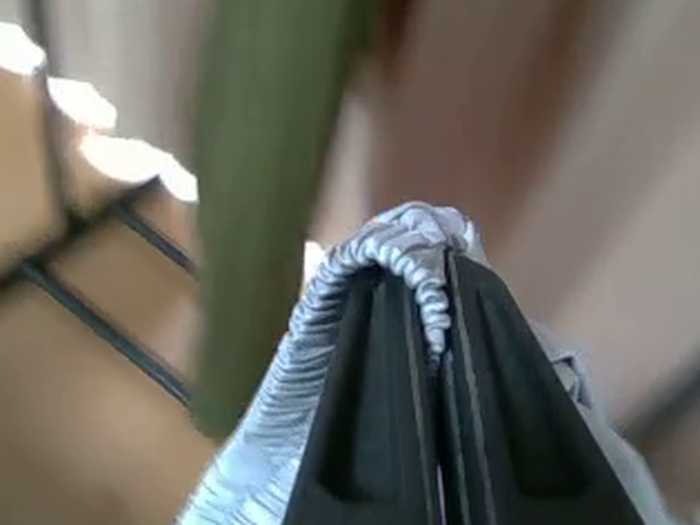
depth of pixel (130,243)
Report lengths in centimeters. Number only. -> 105.3
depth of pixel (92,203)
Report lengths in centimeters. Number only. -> 108.2
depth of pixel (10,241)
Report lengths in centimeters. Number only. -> 103.2
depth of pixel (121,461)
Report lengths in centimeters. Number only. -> 88.2
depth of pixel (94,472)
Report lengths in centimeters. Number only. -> 87.2
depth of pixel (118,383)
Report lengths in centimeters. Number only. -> 93.6
